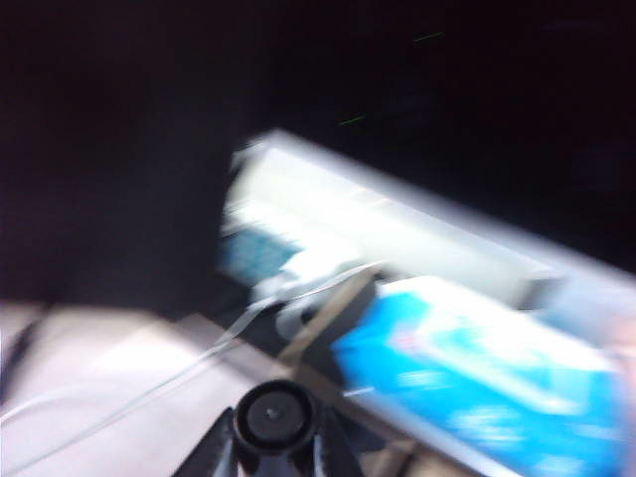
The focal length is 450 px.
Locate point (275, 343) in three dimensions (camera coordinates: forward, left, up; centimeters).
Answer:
(53.3, 5.7, -12.5)

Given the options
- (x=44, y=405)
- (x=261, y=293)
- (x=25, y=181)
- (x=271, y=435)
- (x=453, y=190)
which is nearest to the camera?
(x=271, y=435)

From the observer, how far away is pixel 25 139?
13.77 inches

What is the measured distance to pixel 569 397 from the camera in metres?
0.327

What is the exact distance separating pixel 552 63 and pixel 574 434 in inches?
9.41

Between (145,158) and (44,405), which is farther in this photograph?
(44,405)

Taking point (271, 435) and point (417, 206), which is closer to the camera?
point (271, 435)

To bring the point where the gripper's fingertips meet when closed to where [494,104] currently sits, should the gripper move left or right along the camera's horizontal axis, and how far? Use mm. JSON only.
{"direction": "right", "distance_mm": 117}

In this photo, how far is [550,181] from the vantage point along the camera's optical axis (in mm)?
287

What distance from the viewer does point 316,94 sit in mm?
340

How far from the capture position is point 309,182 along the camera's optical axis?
22.51 inches

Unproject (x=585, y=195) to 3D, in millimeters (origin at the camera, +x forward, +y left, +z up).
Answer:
(280, -162, 26)

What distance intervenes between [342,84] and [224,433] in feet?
0.937

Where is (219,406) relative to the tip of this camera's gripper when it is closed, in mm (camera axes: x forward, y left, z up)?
(350, 94, -130)

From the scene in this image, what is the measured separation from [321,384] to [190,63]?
0.264 metres

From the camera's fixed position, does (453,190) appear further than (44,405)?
No

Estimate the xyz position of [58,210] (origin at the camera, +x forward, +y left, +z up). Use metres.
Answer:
(0.387, 0.226, 0.023)

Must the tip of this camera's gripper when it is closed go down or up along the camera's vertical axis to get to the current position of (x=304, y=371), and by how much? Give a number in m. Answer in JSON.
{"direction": "down", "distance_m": 0.070}

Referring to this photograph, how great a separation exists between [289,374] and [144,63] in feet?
0.853

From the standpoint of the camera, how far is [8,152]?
0.353 m

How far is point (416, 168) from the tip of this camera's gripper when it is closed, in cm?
25.5

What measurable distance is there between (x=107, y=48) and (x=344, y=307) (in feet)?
0.943

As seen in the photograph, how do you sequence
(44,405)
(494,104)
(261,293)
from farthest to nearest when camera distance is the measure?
(261,293)
(44,405)
(494,104)

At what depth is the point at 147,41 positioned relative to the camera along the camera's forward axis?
0.323 meters

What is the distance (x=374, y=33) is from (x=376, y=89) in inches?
1.42

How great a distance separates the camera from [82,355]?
459 millimetres

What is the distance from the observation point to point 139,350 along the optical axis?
483 millimetres
